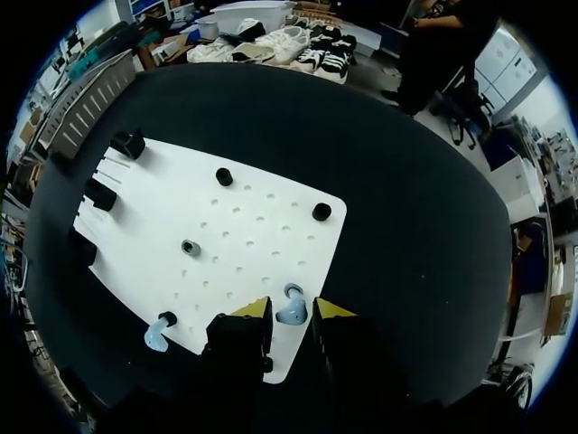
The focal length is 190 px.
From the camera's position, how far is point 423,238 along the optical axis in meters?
0.158

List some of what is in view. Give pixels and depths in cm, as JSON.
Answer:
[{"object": "light-blue earbud", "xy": [291, 308], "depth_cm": 9.6}, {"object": "grey peg", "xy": [191, 246], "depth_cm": 12.4}]

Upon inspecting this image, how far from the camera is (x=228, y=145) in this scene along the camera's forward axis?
163mm

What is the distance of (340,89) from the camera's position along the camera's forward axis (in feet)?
0.657

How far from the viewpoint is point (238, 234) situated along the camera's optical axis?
0.447ft

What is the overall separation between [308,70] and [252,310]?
2.404 ft

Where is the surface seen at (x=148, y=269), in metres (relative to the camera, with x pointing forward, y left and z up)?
(0.122, 0.120, -0.035)

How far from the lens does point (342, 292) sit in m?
0.140

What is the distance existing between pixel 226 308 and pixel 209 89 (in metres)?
0.256

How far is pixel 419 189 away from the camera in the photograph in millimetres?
172

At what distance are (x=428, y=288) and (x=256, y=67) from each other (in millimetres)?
353

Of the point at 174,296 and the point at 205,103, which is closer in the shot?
the point at 174,296

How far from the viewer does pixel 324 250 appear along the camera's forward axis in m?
0.139

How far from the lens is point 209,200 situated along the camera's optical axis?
14.0 cm

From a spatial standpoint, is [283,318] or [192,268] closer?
[283,318]

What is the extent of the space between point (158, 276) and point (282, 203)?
117 mm

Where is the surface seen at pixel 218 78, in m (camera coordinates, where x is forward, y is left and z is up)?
(0.192, 0.105, 0.209)

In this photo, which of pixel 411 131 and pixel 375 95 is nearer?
pixel 411 131
